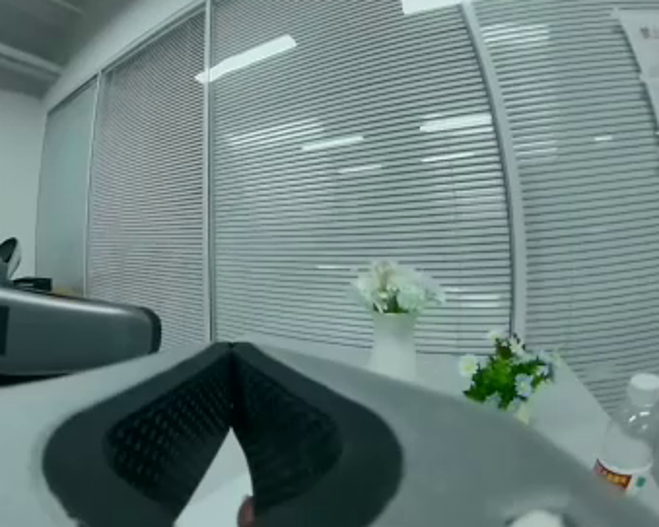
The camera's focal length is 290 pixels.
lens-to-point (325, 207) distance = 3.4 ft.
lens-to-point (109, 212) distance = 4.7 ft.
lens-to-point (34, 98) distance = 5.5 ft.
